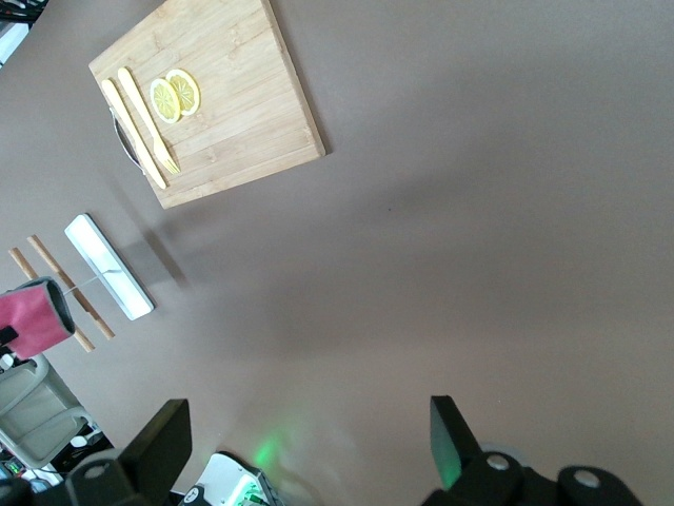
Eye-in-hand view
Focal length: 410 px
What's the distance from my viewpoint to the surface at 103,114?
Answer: 65.7 cm
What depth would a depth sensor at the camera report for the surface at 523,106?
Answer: 39.0 cm
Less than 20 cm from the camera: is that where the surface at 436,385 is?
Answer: No
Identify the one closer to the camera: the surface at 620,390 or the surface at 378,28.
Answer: The surface at 378,28
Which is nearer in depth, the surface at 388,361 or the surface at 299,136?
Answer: The surface at 299,136
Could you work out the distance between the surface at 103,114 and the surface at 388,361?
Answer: 60.3 cm
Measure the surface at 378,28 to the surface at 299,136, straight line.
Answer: 15.0 cm
